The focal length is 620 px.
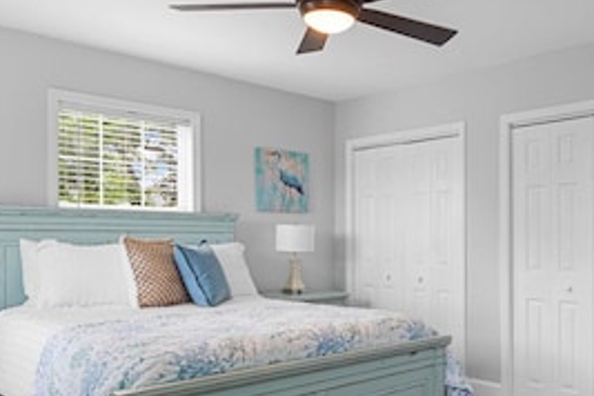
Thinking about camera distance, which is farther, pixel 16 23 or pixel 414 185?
pixel 414 185

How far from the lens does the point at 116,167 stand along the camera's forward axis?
14.9 feet

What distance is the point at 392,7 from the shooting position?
342 cm

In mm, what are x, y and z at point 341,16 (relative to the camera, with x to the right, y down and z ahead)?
(197, -716, 2526)

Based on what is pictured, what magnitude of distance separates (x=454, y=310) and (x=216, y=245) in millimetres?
1823

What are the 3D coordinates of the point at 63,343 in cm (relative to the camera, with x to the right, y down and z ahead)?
(-93, 61, 271)

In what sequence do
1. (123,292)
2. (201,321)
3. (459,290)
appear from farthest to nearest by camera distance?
(459,290) > (123,292) > (201,321)

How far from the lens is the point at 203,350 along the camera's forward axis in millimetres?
2350

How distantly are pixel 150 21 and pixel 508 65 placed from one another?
2.36 m

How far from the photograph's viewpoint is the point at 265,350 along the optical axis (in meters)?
2.49

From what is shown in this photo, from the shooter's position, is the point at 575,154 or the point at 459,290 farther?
the point at 459,290

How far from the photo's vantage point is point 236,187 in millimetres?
5017

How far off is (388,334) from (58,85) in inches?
106

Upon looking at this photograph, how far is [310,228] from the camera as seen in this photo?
4.86 meters

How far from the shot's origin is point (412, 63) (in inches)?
173

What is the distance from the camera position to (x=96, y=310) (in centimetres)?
356

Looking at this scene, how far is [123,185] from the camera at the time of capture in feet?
14.9

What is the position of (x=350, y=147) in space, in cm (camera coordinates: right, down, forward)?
(51, -43, 551)

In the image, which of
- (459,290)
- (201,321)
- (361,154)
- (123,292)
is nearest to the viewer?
(201,321)

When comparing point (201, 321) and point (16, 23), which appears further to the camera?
point (16, 23)

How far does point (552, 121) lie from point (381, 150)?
5.26 ft

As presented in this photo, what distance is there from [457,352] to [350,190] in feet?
5.76

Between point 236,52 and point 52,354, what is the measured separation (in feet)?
7.71
